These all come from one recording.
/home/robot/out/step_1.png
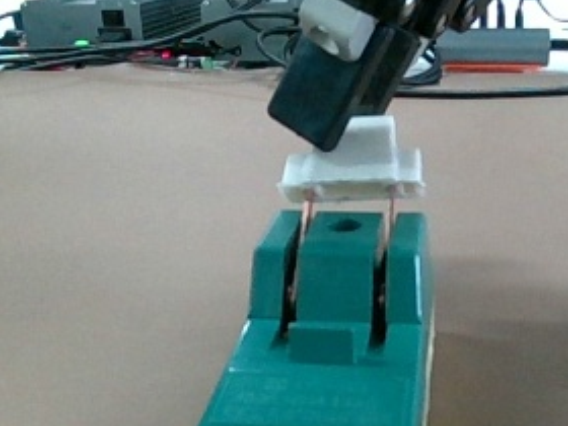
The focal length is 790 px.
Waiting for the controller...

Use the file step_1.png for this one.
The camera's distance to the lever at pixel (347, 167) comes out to 0.217 meters.
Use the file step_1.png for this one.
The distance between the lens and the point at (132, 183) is 0.404 meters.
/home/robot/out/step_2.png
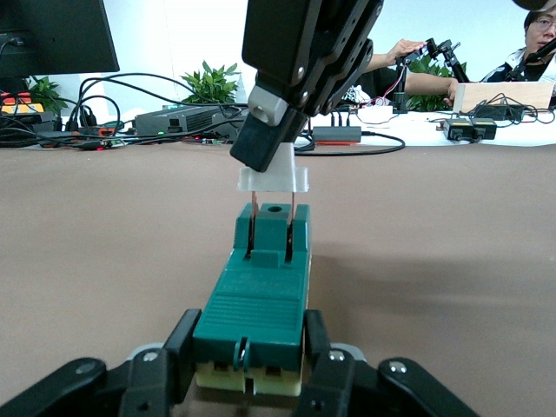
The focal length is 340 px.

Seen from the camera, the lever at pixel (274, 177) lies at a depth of 0.183 meters.
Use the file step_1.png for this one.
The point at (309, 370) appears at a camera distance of 0.171 meters.
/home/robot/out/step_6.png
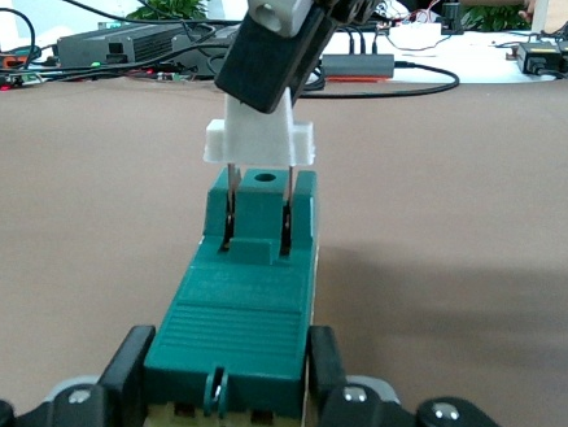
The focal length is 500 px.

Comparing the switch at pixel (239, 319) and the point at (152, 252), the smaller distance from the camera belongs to the switch at pixel (239, 319).
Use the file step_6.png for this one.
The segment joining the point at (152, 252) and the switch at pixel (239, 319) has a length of 0.112 meters.
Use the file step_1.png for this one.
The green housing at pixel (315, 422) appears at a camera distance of 0.154 meters.
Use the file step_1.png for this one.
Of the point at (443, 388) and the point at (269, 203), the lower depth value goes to the point at (443, 388).
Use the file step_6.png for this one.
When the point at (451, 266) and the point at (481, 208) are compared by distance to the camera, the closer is the point at (451, 266).
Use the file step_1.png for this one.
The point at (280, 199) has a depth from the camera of 0.368 meters.
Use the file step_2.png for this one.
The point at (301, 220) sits 0.192 meters from the camera.
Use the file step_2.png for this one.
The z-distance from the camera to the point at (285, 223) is 0.187 meters.
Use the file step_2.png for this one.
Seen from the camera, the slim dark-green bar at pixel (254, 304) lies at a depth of 0.149 meters.
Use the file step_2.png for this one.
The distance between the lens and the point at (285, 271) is 0.172 meters.
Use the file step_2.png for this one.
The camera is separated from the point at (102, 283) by 0.221 meters.
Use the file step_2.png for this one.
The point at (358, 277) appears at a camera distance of 0.220 meters.
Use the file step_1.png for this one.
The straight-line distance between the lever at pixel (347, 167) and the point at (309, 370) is 0.067 meters.
